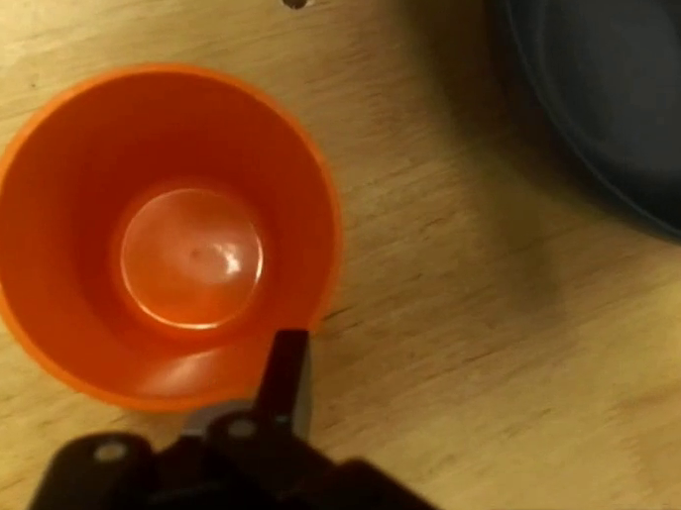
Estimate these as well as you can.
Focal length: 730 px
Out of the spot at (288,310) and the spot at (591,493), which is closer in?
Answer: spot at (288,310)
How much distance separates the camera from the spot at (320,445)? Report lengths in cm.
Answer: 24.9
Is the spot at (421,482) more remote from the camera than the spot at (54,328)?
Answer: yes
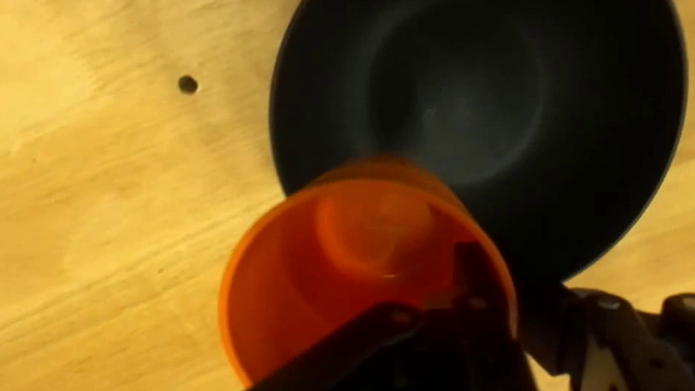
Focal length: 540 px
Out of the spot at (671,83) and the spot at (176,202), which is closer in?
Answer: spot at (671,83)
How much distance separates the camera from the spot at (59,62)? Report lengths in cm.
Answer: 28.1
